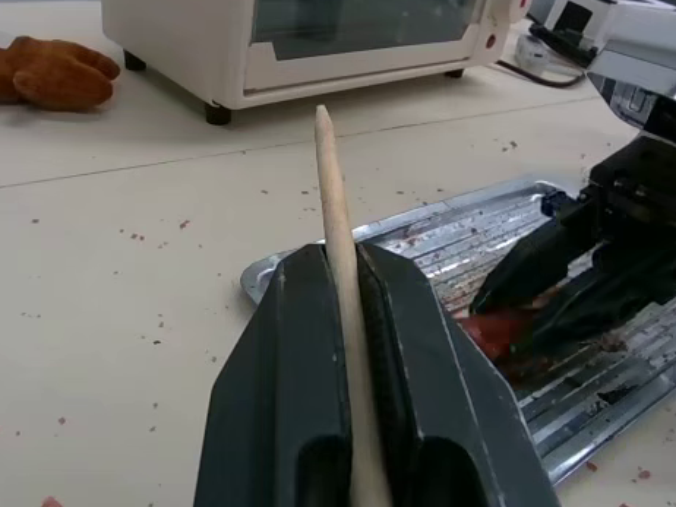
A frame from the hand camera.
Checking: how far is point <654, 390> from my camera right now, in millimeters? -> About 247 millimeters.
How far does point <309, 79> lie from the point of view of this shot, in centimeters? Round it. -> Maybe 42 centimeters.
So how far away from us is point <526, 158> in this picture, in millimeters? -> Around 452 millimeters.
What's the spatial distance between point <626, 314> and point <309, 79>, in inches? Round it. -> Approximately 11 inches.
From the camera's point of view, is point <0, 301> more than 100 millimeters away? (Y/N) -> Y
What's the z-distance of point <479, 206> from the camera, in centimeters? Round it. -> Depth: 35 centimeters.
